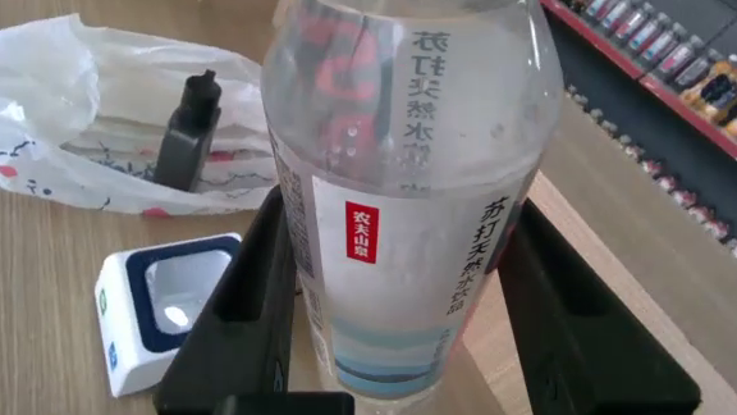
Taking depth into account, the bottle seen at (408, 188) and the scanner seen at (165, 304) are 304 millimetres apart.
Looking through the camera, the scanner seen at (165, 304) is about 315 millimetres away.
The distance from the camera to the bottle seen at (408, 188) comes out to 70 millimetres.
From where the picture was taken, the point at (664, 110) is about 1820 millimetres away.
